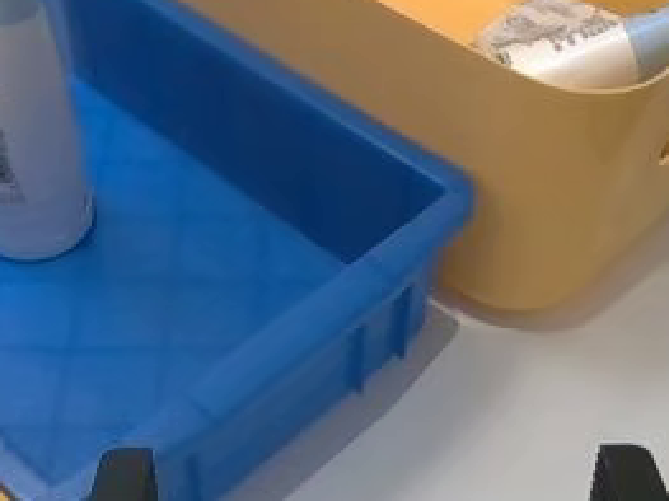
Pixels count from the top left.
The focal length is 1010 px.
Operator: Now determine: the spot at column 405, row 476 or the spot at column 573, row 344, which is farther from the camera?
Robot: the spot at column 573, row 344
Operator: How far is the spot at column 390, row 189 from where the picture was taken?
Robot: 365 millimetres
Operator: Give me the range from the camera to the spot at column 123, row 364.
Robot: 375 millimetres
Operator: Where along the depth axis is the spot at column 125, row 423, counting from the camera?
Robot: 356 millimetres
